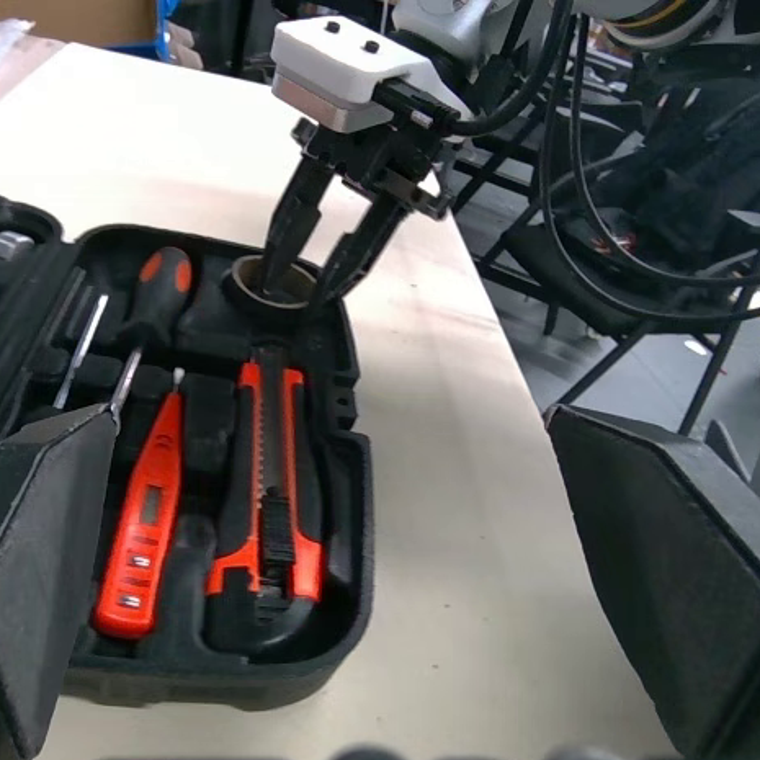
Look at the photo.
the red-and-black utility knife at (267, 572) width (real) (m): 0.034
the red-and-black utility knife at (267, 572) distance from lens (m): 0.210
